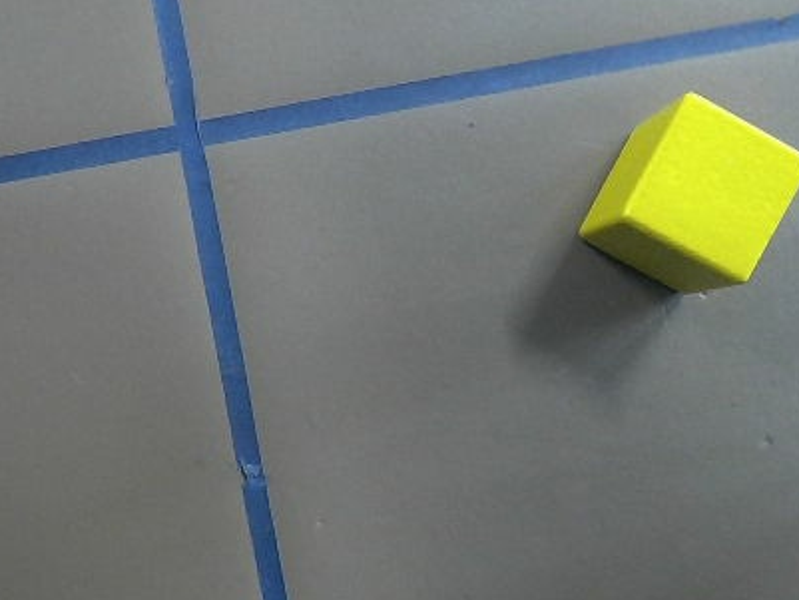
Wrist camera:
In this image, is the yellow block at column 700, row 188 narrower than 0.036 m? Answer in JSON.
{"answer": false}
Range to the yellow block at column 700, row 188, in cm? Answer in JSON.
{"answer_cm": 31.6}
